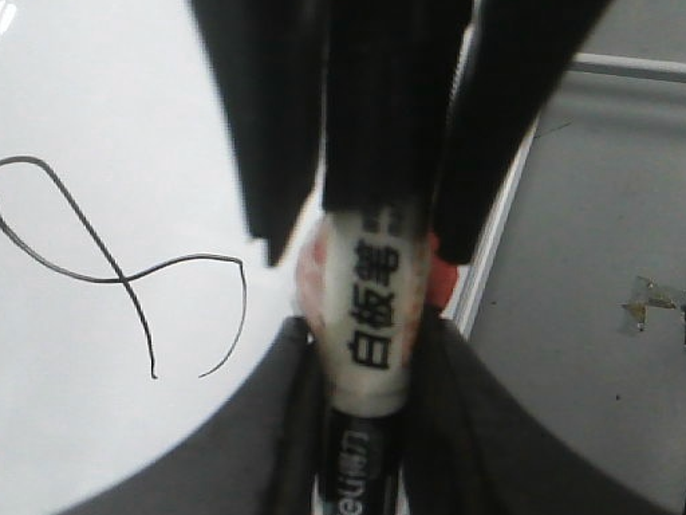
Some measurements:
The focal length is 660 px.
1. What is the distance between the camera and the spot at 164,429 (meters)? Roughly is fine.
0.34 m
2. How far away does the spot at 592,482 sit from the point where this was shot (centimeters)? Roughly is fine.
7 cm
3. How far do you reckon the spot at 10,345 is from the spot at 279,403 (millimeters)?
252 mm
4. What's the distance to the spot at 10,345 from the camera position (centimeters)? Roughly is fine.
30 cm
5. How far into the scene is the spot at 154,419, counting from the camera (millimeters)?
332 mm
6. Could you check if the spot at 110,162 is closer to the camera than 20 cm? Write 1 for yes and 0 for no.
0
